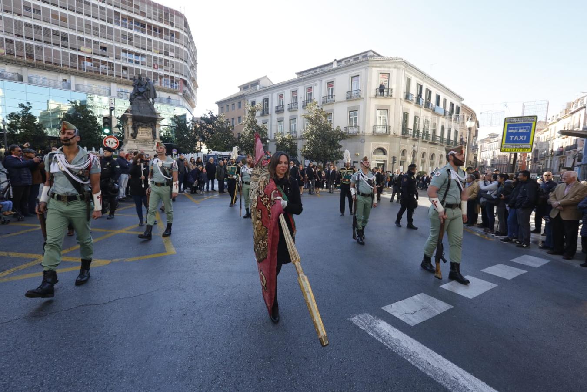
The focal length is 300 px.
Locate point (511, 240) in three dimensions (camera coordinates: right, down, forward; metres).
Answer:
(5.60, 1.14, 7.57)

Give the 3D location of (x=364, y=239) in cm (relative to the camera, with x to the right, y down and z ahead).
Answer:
(161, 99, 674)

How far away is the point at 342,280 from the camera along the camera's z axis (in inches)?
170

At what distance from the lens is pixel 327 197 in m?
15.9

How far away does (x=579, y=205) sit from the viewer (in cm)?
582

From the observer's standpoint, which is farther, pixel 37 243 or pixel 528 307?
pixel 37 243

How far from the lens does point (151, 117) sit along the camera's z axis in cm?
1552

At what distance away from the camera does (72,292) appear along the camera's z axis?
11.8 ft

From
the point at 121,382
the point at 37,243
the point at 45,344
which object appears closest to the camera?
the point at 121,382

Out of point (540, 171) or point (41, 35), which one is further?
point (540, 171)

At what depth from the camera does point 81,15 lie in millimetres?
41531

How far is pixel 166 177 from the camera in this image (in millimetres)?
6309

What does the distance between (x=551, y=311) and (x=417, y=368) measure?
8.21 ft

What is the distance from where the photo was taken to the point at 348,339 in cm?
285

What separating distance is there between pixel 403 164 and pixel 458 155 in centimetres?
3165

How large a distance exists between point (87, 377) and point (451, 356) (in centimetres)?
302

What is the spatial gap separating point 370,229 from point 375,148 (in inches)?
1040

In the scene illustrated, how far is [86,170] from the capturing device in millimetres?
3818

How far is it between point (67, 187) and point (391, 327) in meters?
4.12

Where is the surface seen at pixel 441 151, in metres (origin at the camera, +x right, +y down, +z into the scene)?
(20.86, -6.28, 41.62)

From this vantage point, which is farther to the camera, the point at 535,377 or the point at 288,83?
the point at 288,83

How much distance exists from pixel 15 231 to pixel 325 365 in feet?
24.0

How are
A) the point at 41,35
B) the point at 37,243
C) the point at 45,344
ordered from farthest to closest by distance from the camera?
the point at 41,35
the point at 37,243
the point at 45,344
